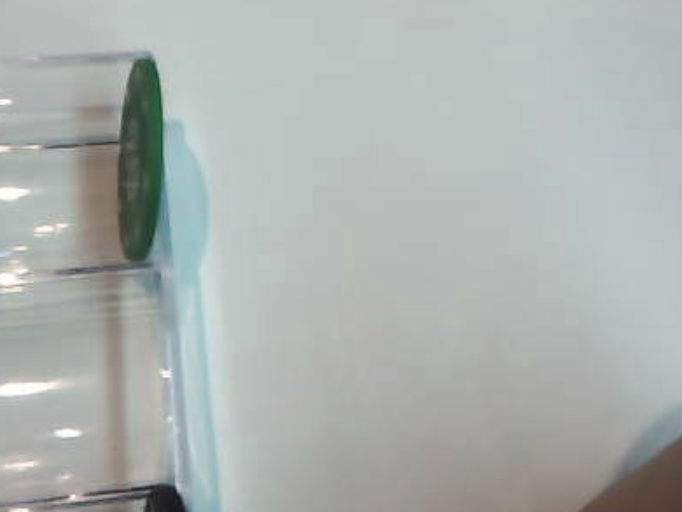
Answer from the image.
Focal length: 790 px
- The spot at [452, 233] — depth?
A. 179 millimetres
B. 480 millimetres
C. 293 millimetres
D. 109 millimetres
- A.
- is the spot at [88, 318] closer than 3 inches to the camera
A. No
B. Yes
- A.
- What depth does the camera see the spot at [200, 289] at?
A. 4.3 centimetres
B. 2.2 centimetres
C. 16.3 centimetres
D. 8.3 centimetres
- C.
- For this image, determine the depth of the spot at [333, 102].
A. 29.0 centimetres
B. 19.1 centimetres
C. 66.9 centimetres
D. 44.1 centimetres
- B.
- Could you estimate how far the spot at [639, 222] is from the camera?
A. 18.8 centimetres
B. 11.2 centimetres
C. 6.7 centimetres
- A.
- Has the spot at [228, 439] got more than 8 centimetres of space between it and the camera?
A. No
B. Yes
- B.
